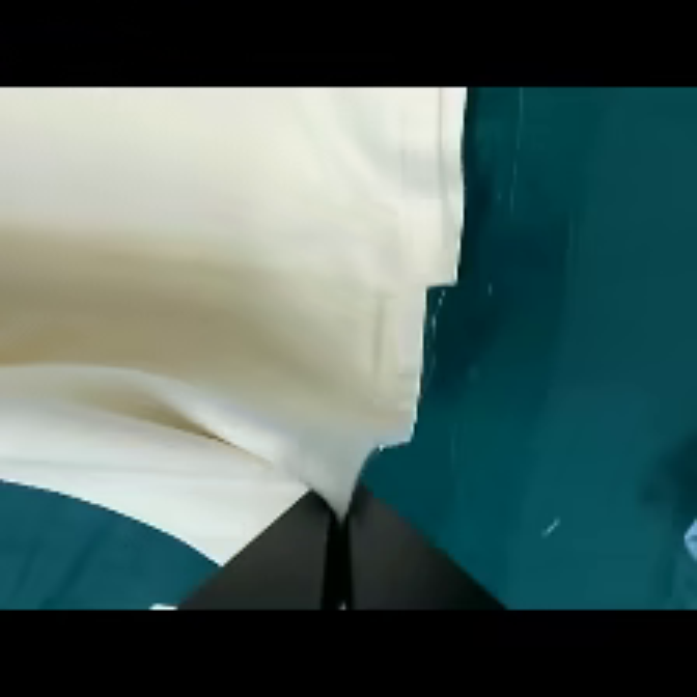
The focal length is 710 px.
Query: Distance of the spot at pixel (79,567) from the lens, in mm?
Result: 357mm from the camera.
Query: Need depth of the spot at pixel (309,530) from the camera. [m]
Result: 0.134m or so.
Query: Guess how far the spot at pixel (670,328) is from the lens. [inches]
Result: 10.5in or so.
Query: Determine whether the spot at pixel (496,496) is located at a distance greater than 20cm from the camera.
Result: yes
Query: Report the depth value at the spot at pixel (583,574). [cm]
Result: 31.1cm.
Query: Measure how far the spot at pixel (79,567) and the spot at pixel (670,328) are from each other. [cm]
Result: Estimated: 28.8cm.
